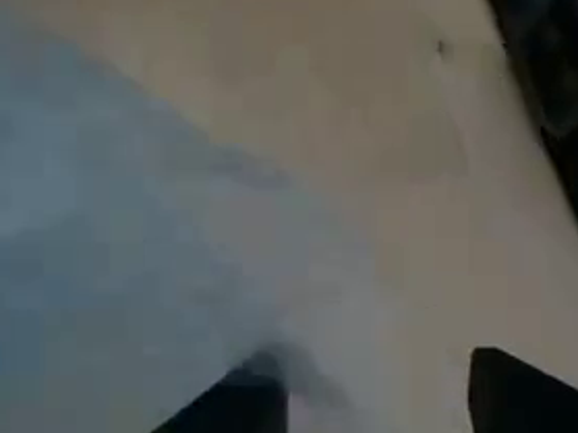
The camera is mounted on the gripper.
(1) Depth to the spot at pixel (272, 73), please. [millimeters]
Solution: About 260 mm
(2) Which is closer to the camera if you compare the spot at pixel (547, 11) and the spot at pixel (286, 48)?
Solution: The spot at pixel (547, 11)
(3) Is the spot at pixel (539, 42) at less than 300 mm from the camera? True or false?
Solution: True
